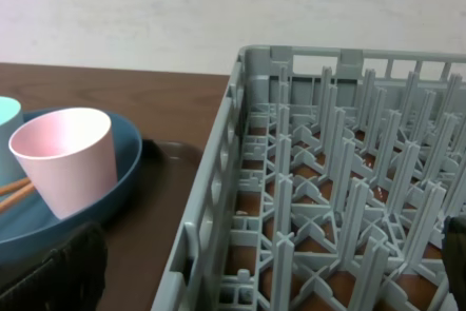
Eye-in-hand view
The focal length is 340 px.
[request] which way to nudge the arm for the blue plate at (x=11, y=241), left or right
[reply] left
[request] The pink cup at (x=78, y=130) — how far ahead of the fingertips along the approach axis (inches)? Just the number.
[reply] 8.1
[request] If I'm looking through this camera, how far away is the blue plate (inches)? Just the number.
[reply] 9.2
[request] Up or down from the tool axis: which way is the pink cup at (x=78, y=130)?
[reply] down
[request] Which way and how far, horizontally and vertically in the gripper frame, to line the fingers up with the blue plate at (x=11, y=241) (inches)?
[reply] left: 7.0, down: 3.9
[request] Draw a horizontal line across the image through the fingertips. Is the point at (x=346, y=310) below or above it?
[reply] below
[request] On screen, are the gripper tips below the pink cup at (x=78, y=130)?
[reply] yes
